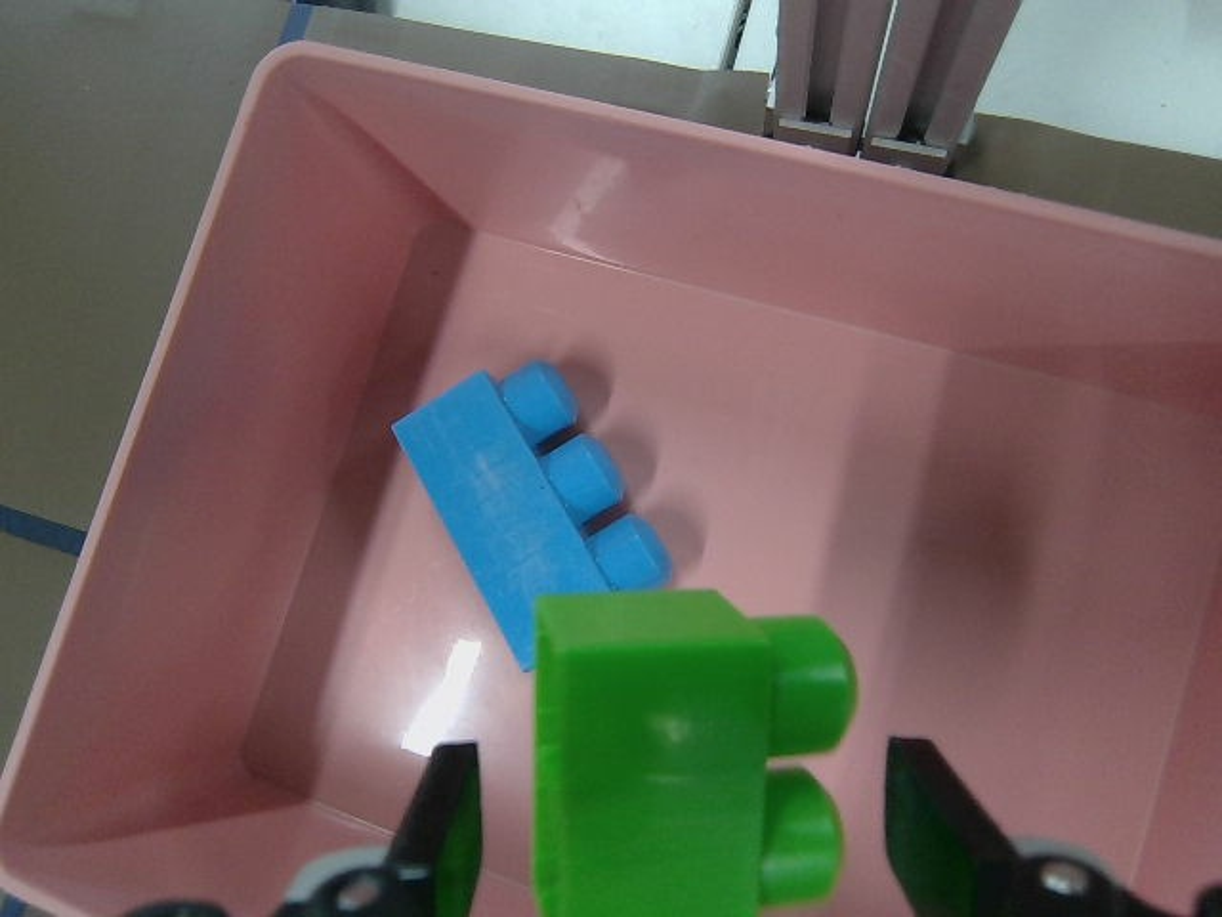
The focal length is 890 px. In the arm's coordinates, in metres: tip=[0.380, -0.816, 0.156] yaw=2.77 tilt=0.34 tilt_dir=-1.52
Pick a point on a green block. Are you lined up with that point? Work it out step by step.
Green block: pixel (669, 696)
Where the gripper would land: (680, 778)
Gap right in the image: about 0.001 m
Gap up in the image: about 0.015 m
Image right, in the arm's axes = (cos(yaw), sin(yaw)) = (cos(2.77), sin(2.77)) = (-0.932, 0.363)
Image up, in the arm's axes = (-sin(yaw), cos(yaw)) = (-0.363, -0.932)
Move = gap right * image right + gap up * image up = 0.001 * (-0.932, 0.363) + 0.015 * (-0.363, -0.932) = (-0.006, -0.014) m
Goal = tip + move = (0.380, -0.816) + (-0.006, -0.014) = (0.374, -0.830) m
Distance to move = sqrt((-0.006)^2 + (-0.014)^2) = 0.015 m
Lined up (within 0.02 m)? 0.015 < 0.02, so yes
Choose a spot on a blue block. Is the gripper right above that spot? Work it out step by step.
Blue block: pixel (516, 501)
Where the gripper would land: (680, 778)
Gap right in the image: about -0.060 m
Gap up in the image: about 0.069 m
Image right, in the arm's axes = (cos(yaw), sin(yaw)) = (cos(2.77), sin(2.77)) = (-0.932, 0.363)
Image up, in the arm's axes = (-sin(yaw), cos(yaw)) = (-0.363, -0.932)
Move = gap right * image right + gap up * image up = -0.060 * (-0.932, 0.363) + 0.069 * (-0.363, -0.932) = (0.031, -0.086) m
Goal = tip + move = (0.380, -0.816) + (0.031, -0.086) = (0.411, -0.902) m
Distance to move = sqrt(0.031^2 + (-0.086)^2) = 0.091 m
Lined up (within 0.02 m)? 0.091 >= 0.02, so no
